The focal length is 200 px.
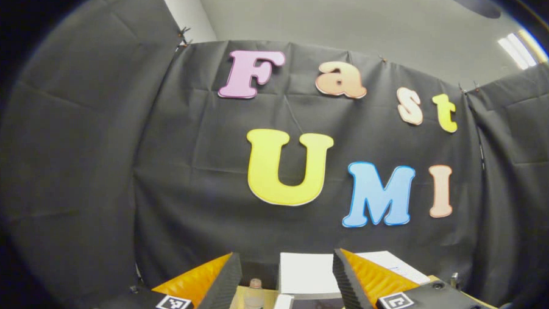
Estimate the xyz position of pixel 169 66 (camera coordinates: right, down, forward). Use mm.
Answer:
(-584, -559, 866)

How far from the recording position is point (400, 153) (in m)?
0.766

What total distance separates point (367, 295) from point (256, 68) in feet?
3.323

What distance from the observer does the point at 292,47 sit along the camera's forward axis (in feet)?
3.049

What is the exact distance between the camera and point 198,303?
6.8cm

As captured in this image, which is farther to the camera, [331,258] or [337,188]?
[337,188]

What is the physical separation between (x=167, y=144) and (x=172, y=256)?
1.850ft

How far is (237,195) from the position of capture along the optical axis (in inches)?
28.26

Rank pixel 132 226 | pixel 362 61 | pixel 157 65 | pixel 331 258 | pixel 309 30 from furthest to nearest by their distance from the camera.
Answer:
pixel 309 30
pixel 362 61
pixel 157 65
pixel 132 226
pixel 331 258

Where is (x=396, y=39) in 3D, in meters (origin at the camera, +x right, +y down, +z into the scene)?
(1.409, -1.593, 1.581)

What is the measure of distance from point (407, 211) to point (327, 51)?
102.7 cm

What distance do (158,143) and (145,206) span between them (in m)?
0.317

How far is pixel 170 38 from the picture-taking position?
80.4 cm

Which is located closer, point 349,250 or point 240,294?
point 240,294

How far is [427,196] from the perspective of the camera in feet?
2.327

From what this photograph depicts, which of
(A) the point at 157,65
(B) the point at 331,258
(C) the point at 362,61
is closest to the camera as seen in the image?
(B) the point at 331,258

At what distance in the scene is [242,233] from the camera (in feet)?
2.238

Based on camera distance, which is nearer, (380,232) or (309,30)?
(380,232)

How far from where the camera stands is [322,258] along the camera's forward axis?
1.781 feet

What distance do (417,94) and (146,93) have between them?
4.564 ft

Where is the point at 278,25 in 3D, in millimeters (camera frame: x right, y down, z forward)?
(23, -1776, 1877)

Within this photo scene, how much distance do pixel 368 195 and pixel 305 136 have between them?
0.387m

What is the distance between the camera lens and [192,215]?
27.24 inches
